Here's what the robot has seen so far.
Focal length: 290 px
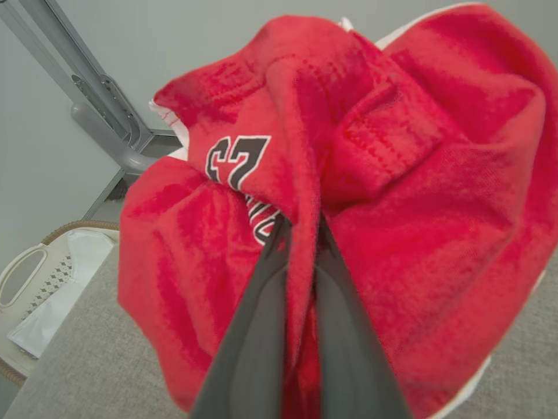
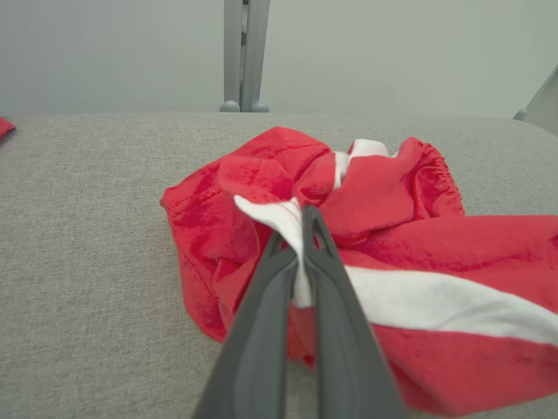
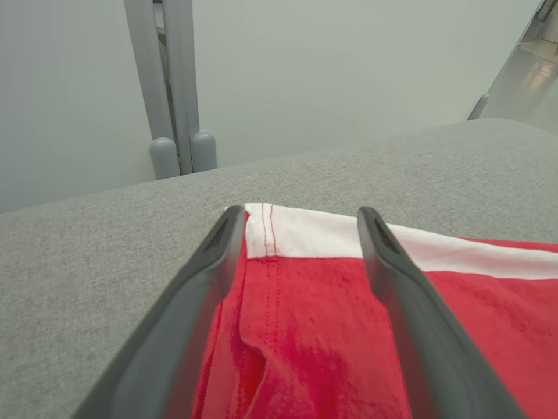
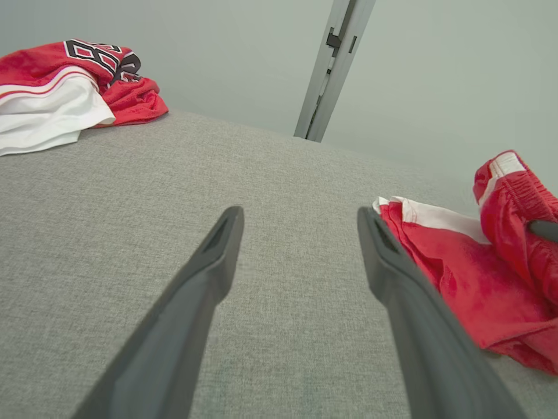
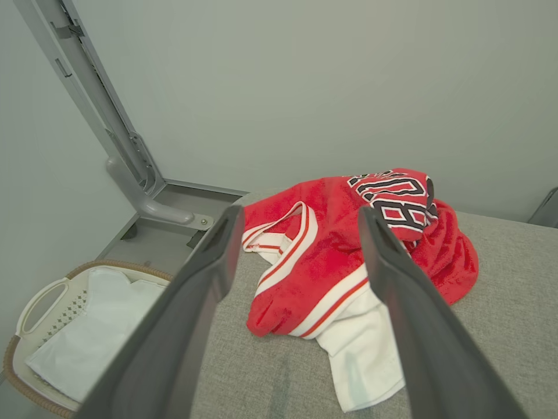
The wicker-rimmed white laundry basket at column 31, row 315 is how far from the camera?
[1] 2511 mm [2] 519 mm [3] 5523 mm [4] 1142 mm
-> 2
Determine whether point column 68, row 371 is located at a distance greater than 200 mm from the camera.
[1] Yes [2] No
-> 1
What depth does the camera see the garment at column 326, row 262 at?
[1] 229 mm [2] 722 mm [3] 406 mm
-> 1
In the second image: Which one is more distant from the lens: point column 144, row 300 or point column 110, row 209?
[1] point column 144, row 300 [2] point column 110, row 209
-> 2
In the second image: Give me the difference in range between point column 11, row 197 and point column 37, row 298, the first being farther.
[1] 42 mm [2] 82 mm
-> 1
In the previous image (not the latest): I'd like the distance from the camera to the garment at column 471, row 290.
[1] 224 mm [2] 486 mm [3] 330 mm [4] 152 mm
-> 1
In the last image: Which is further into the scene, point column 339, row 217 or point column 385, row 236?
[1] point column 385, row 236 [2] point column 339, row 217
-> 2
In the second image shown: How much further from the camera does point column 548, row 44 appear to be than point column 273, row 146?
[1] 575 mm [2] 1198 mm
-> 1
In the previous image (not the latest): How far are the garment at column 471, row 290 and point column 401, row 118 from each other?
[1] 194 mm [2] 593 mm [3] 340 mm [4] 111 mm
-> 2
